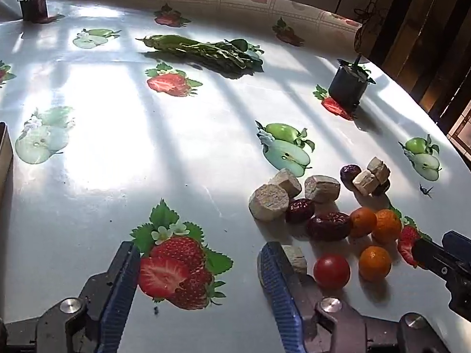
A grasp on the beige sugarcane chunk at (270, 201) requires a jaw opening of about 35 millimetres.
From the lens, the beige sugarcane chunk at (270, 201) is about 245 millimetres away.
